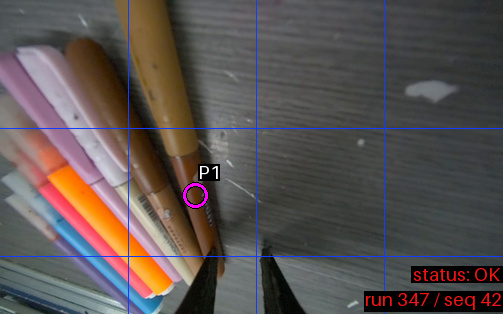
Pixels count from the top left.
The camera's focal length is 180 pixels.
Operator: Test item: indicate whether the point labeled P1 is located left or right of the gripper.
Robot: left
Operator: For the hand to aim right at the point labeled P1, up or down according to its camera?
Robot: up
